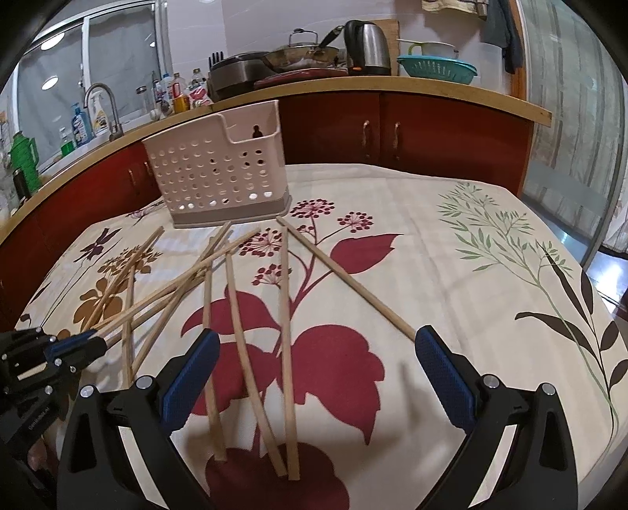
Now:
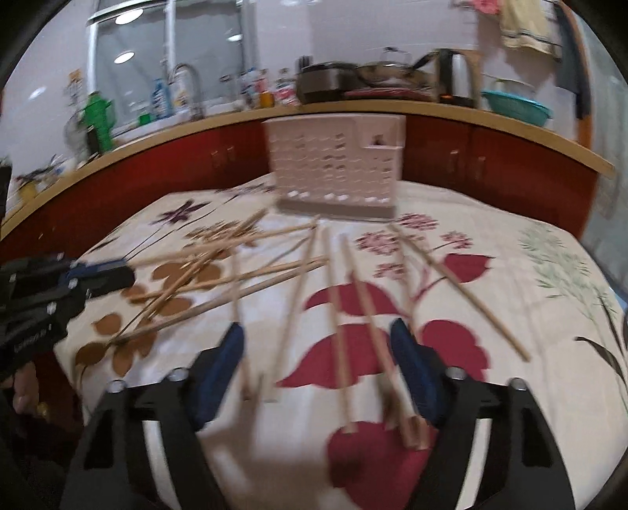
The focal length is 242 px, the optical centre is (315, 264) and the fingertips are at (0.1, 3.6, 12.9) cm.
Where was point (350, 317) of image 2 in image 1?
[221, 336]
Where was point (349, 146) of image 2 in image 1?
[221, 146]
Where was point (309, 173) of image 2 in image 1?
[190, 183]
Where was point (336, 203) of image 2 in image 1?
[222, 207]
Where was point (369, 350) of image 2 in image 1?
[237, 371]
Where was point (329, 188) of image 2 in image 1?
[211, 193]
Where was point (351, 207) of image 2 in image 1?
[237, 208]
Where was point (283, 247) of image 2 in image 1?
[173, 267]
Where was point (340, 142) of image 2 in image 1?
[211, 144]
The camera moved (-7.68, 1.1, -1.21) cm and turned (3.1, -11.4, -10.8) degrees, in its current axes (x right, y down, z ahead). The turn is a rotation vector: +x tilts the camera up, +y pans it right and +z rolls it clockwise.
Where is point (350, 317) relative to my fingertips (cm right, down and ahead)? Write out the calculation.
In image 1: (221, 336)
Lens distortion: too large to triangulate
Depth by eye ≈ 19.4 cm
Right of the camera = (x - centre x) × depth / focal length = (350 - 315) × 19.4 / 242 = 2.8 cm
Down from the camera = (y - centre y) × depth / focal length = (317 - 264) × 19.4 / 242 = 4.2 cm
Offset = (right, down, depth) - fingertips = (2.8, 4.2, 19.4) - (0.1, 3.6, 12.9) = (2.7, 0.6, 6.5) cm
If I closed now, would that point be between the fingertips? no
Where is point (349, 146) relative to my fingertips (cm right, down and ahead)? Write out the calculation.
In image 1: (221, 146)
Lens distortion: too large to triangulate
Depth by eye ≈ 27.0 cm
Right of the camera ≈ 4.2 cm
Down from the camera ≈ -14.5 cm
Offset = (right, down, depth) - fingertips = (4.2, -14.5, 27.0) - (0.1, 3.6, 12.9) = (4.1, -18.1, 14.1) cm
If I closed now, would that point be between the fingertips? no
